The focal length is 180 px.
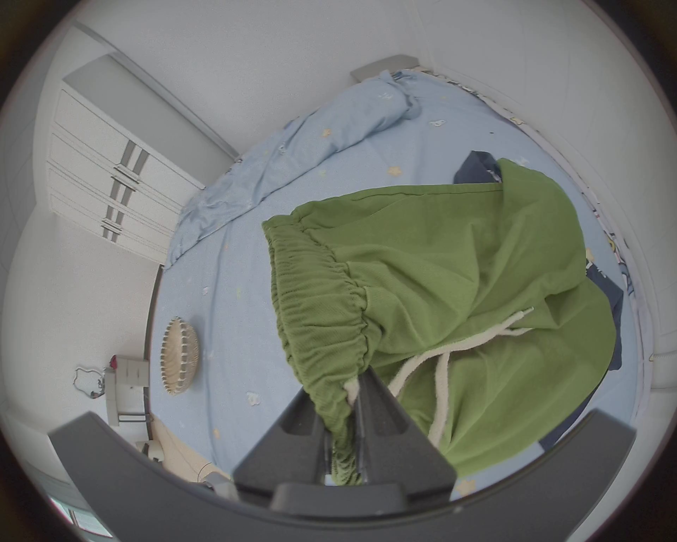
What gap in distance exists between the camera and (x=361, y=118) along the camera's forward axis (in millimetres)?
446

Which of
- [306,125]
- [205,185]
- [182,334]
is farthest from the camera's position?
[205,185]

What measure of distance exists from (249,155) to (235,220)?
327 mm

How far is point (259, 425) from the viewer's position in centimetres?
31.9

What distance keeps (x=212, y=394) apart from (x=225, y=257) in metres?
0.452

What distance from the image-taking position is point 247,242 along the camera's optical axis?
55.5 cm

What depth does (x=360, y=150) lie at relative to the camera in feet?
1.548

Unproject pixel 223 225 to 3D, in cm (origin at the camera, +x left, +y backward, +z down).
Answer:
(48.8, -69.1, -19.4)

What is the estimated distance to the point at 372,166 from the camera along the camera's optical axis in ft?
1.398

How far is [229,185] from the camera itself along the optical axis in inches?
28.88

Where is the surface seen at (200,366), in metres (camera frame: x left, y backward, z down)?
(0.451, -0.469, 0.310)

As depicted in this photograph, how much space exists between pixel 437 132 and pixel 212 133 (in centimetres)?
166.1

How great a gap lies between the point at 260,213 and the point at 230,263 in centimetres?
19.9

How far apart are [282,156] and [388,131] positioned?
1.178 ft

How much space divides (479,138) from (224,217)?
908 mm

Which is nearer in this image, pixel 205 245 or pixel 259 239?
pixel 259 239

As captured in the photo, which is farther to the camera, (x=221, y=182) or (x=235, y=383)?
(x=221, y=182)

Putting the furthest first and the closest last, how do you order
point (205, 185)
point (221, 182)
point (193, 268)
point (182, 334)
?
1. point (205, 185)
2. point (221, 182)
3. point (193, 268)
4. point (182, 334)

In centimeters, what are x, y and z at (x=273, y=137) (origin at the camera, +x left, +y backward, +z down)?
(26.6, -62.8, -55.3)

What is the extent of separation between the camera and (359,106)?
0.452m

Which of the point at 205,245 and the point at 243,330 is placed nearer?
the point at 243,330

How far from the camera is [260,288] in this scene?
452 millimetres

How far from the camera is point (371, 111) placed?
434 mm
